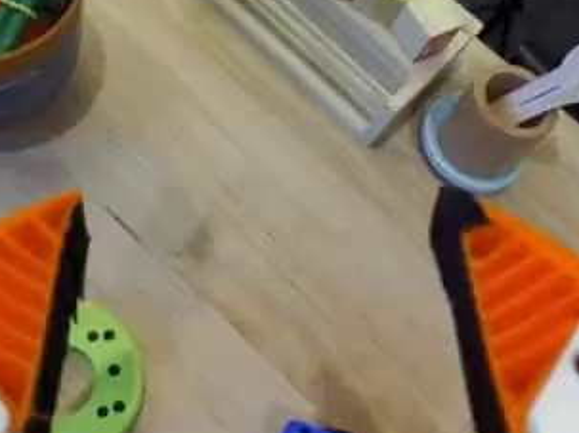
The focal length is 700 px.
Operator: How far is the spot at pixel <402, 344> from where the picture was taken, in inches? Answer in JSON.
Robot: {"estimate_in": 17.7}
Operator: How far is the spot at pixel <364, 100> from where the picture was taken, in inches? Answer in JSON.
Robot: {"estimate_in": 19.1}
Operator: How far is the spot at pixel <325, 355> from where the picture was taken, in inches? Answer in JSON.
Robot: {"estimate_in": 17.0}
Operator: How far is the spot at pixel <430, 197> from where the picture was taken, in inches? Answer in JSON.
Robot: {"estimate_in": 19.5}
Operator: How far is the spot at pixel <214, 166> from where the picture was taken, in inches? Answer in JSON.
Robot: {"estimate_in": 18.0}
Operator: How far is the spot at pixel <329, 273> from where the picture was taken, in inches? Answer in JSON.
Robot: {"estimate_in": 17.8}
